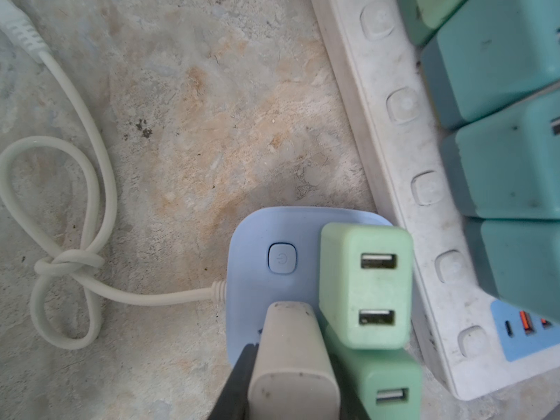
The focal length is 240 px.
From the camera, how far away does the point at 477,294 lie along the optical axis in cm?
12.2

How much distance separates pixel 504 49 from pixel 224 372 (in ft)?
0.673

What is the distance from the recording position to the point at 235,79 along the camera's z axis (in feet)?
0.488

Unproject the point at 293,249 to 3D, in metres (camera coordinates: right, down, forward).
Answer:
(0.007, 0.019, 0.119)

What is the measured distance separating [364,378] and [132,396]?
6.39 inches

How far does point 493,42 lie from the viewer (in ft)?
0.281

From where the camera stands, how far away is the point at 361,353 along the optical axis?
0.275 feet

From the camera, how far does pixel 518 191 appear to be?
87 mm

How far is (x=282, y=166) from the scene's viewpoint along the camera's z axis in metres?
0.149

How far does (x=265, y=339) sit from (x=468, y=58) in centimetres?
13.0

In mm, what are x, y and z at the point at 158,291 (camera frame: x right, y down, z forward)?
(-78, 50, 153)

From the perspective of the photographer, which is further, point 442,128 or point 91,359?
point 91,359

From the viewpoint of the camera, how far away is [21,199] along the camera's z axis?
0.501ft

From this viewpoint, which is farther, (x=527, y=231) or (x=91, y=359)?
(x=91, y=359)

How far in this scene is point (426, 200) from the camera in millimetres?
120

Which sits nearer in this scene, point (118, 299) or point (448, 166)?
point (448, 166)

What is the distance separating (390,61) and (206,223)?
0.439ft
